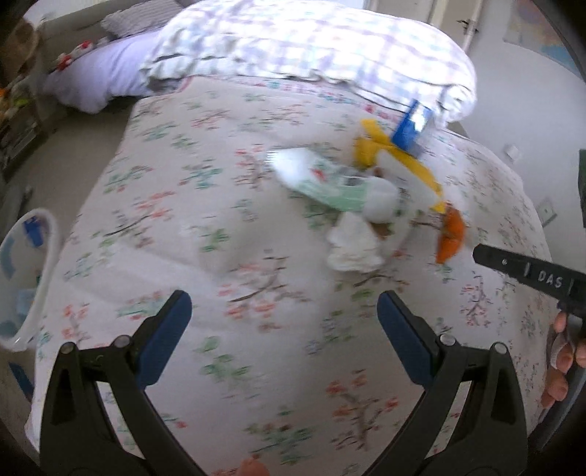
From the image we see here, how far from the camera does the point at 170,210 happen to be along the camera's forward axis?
167 mm

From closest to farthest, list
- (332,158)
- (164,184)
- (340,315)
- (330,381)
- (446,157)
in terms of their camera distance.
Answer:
(330,381) < (340,315) < (164,184) < (332,158) < (446,157)

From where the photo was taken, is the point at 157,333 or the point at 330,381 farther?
the point at 330,381

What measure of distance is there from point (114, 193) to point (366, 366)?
253mm

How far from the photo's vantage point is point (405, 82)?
0.830 feet

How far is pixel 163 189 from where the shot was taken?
178 millimetres

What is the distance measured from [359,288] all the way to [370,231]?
0.04 m

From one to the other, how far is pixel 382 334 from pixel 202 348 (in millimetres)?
117

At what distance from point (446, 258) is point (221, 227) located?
19.8cm

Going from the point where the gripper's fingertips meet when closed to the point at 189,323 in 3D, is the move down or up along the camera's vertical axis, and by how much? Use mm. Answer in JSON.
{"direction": "down", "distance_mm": 23}

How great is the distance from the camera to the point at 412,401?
0.10 m

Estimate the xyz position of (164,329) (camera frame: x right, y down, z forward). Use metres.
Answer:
(-0.047, 0.039, 0.074)

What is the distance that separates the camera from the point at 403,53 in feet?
0.74

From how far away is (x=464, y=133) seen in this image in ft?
3.56

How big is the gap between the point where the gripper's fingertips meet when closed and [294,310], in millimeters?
18

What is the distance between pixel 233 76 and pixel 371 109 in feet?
0.78

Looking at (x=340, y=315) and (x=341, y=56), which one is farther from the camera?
(x=341, y=56)

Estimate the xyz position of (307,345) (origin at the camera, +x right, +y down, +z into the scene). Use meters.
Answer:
(0.014, 0.070, 0.125)

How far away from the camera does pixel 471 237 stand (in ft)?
0.62

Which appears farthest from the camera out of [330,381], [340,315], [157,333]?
[340,315]

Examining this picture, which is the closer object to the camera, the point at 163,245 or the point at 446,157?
the point at 163,245

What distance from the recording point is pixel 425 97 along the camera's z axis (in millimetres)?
258

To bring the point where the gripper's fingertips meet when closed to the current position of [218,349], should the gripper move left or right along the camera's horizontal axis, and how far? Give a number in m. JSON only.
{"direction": "left", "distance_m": 0.039}

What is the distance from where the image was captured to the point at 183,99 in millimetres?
266

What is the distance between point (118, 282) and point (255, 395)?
120mm

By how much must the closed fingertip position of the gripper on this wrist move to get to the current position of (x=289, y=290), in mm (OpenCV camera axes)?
(3, 4, 13)

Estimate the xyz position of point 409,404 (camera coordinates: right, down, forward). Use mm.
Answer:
(86, 120, 102)
